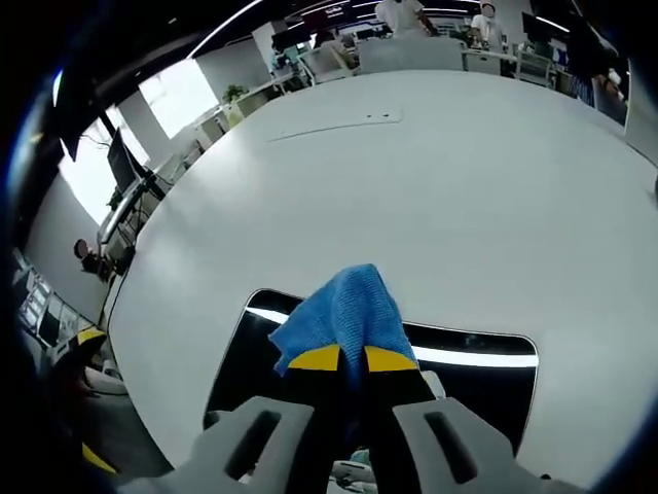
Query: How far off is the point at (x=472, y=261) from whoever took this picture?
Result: roughly 14.7 cm
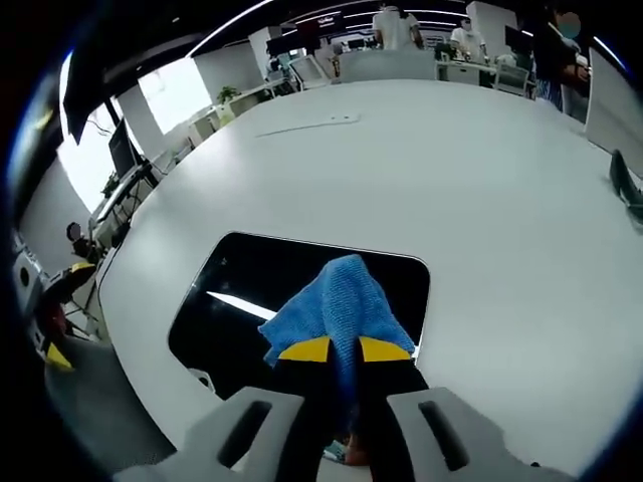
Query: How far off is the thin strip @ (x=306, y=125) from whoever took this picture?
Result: roughly 44.3 cm
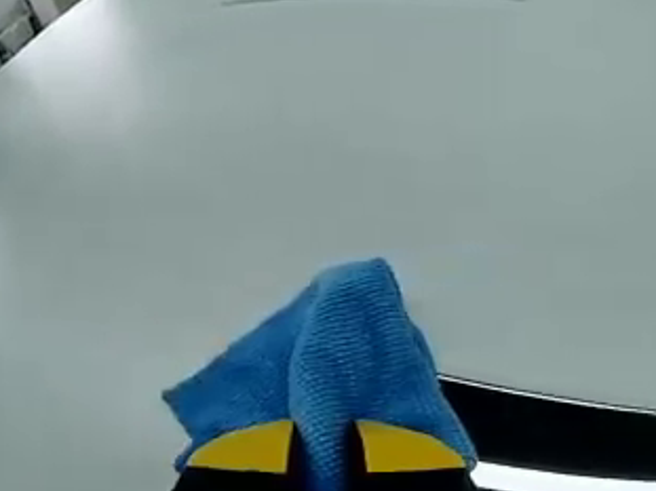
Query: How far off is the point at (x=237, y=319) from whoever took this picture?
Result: roughly 18.1 cm
